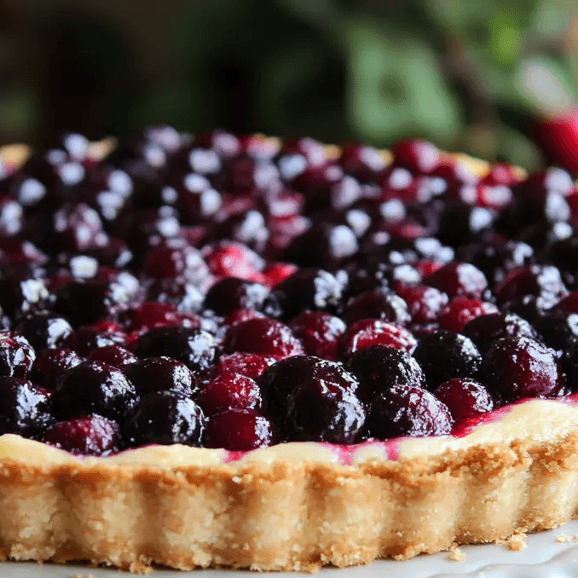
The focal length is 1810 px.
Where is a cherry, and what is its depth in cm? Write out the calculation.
Position in the image: (407, 413)
Endpoints: (367, 413), (452, 415)
Size in pixels = sqrt((452 - 367)^2 + (415 - 413)^2) = 85 px
Actual size ≈ 1.7 cm
Distance = focal length * actual size / size in pixels = 1810 * 1.7 / 85 = 36.2 cm
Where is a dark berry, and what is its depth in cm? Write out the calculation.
Position in the image: (297, 375)
Endpoints: (261, 385), (345, 369)
Size in pixels = sqrt((345 - 261)^2 + (385 - 369)^2) = 86 px
Actual size ≈ 1.8 cm
Distance = focal length * actual size / size in pixels = 1810 * 1.8 / 86 = 37.9 cm
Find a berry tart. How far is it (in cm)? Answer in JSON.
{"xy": [186, 344], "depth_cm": 39.6}
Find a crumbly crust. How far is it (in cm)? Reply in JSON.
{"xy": [193, 482], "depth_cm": 35.8}
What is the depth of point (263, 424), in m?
0.369
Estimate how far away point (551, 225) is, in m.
0.485
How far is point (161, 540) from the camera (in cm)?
36.0
